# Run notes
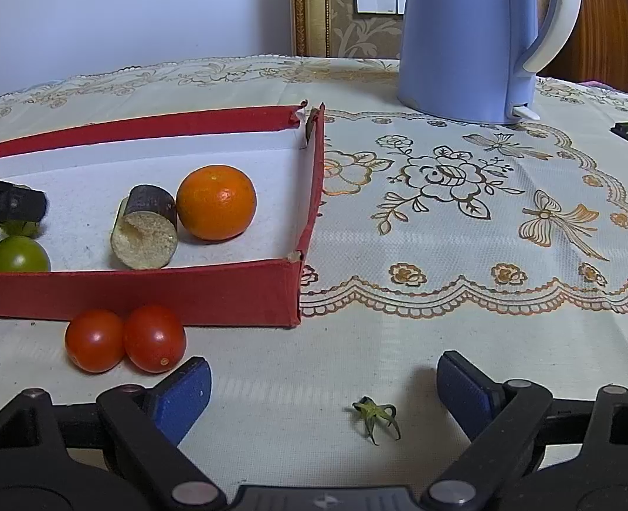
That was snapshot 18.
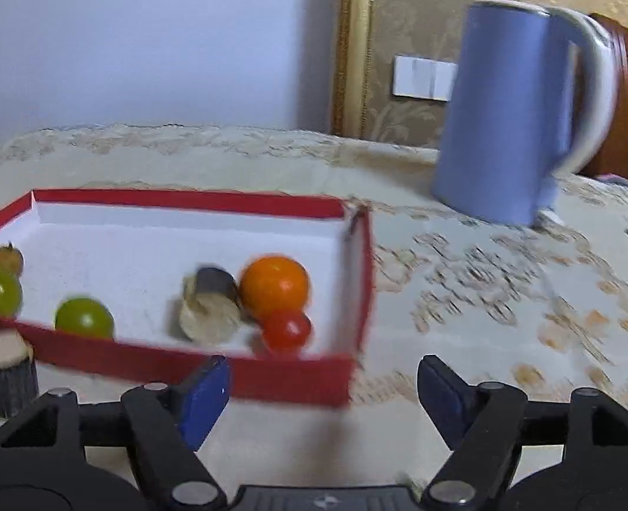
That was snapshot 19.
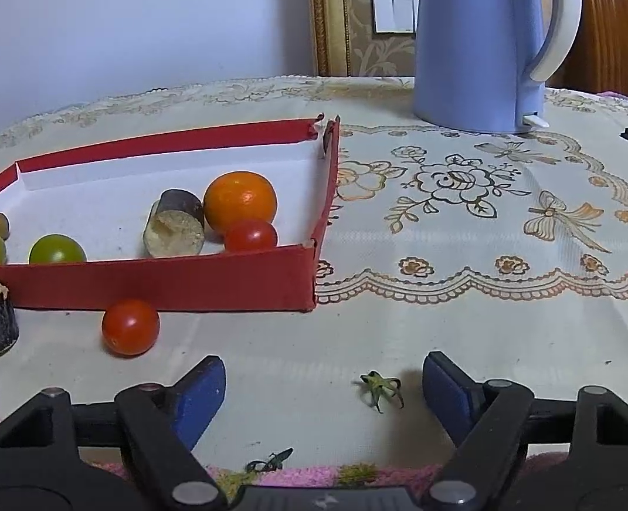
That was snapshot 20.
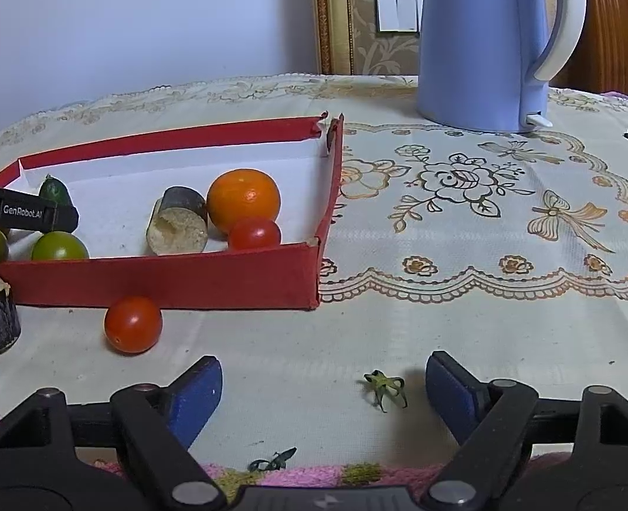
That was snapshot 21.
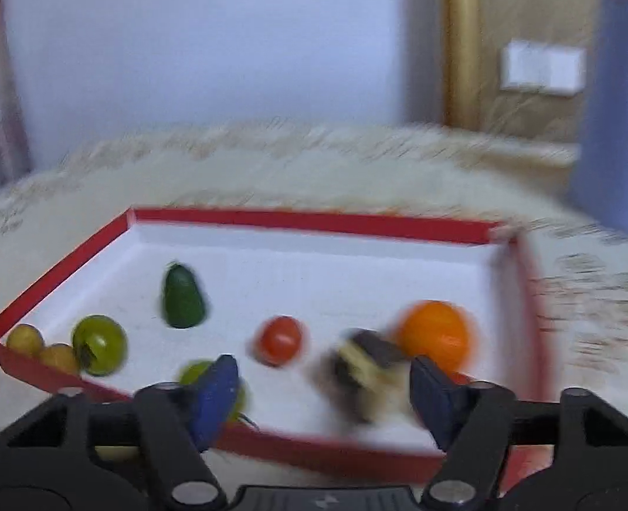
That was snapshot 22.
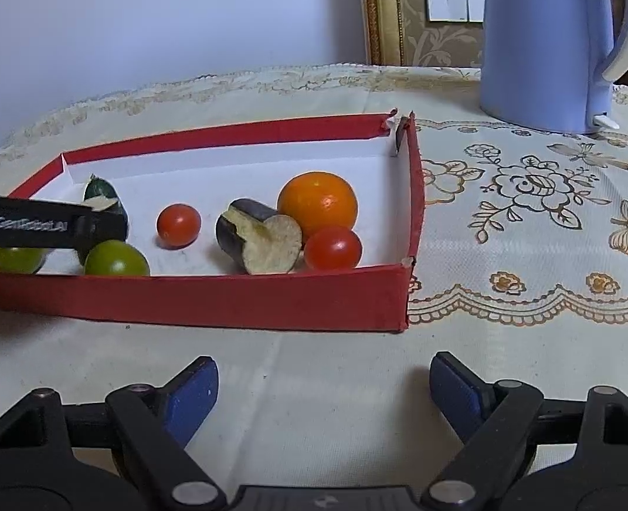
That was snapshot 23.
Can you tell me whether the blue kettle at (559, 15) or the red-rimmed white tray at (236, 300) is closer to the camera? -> I'd say the red-rimmed white tray.
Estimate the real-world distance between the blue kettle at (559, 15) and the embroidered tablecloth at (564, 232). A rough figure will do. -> Straight line: 9 inches.
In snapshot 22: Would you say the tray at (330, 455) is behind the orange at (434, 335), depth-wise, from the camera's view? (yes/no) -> no
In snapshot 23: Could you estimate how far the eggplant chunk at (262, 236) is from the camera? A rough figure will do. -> Depth: 8 inches.
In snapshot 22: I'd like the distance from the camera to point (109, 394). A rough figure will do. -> Around 7 inches.
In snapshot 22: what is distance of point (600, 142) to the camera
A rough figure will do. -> Depth: 13 inches.
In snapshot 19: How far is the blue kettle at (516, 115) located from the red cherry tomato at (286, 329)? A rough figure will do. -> The distance is about 12 inches.
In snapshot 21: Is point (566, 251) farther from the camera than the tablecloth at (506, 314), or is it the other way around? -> Point (566, 251) is deeper.
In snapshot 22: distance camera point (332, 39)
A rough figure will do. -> Approximately 35 inches.
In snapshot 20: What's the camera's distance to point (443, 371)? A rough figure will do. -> I'd say 5 inches.
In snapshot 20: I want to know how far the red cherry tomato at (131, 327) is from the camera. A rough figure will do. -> The camera is 7 inches from the red cherry tomato at (131, 327).
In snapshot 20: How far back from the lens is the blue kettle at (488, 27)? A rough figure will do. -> The depth is 14 inches.
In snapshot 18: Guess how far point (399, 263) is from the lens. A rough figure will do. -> It's about 8 inches away.
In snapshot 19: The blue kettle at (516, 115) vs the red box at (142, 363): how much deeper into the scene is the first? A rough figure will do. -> The gap is 7 inches.
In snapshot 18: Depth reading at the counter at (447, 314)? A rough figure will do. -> Estimated at 7 inches.
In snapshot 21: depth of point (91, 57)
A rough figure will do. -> The camera is 36 inches from point (91, 57).
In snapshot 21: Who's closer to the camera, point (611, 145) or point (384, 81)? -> That would be point (611, 145).
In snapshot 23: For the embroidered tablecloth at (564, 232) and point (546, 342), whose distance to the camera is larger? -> I think the embroidered tablecloth at (564, 232).
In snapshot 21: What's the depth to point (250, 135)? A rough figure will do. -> It's about 13 inches away.
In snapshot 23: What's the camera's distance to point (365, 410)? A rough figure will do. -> It's about 6 inches away.
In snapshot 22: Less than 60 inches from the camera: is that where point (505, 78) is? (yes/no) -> yes
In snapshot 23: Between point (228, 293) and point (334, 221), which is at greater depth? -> That's point (334, 221).
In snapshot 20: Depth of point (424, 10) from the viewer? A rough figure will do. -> Estimated at 15 inches.
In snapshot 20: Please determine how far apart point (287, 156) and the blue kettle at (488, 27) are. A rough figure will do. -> roughly 9 inches
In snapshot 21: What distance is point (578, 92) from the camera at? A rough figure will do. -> I'd say 22 inches.
